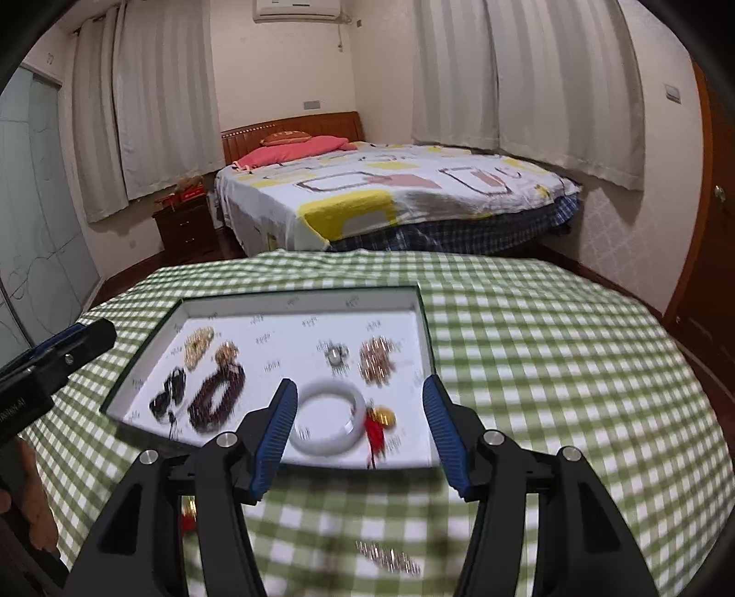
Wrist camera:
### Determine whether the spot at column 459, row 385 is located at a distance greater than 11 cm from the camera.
Yes.

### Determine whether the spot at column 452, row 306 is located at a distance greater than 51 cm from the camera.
No.

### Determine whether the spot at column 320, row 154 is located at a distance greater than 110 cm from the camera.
Yes.

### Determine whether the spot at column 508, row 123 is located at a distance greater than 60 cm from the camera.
Yes.

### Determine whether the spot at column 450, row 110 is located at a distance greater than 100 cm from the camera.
Yes.

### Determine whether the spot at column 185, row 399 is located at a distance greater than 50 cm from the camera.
No.

